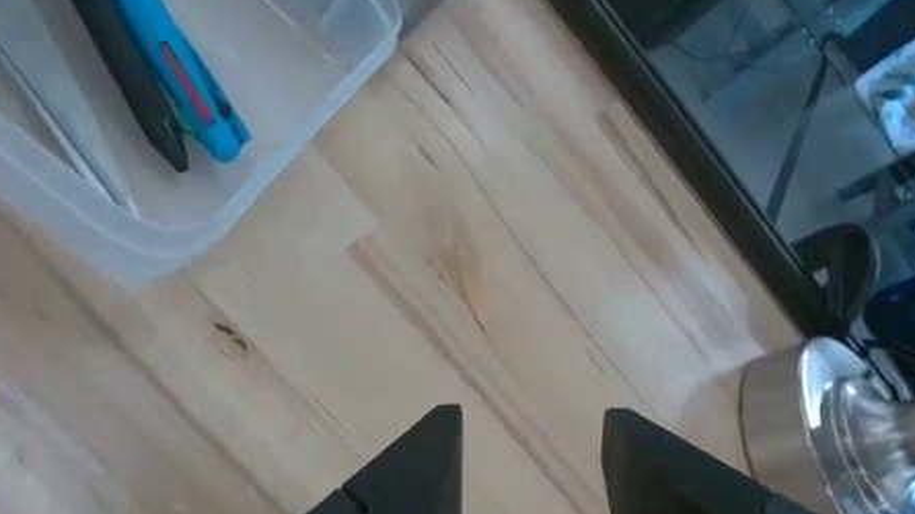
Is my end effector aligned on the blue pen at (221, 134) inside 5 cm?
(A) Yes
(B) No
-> B
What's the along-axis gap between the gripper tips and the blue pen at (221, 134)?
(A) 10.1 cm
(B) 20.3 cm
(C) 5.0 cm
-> A
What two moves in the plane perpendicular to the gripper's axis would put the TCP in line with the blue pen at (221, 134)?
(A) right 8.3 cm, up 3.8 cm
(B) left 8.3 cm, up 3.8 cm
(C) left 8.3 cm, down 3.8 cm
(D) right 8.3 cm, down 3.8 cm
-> B
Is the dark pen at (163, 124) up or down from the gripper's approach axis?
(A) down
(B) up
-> B
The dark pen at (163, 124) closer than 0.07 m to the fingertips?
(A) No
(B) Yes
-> A
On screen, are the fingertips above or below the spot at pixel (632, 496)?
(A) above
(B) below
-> A
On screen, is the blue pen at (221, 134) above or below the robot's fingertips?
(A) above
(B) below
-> A
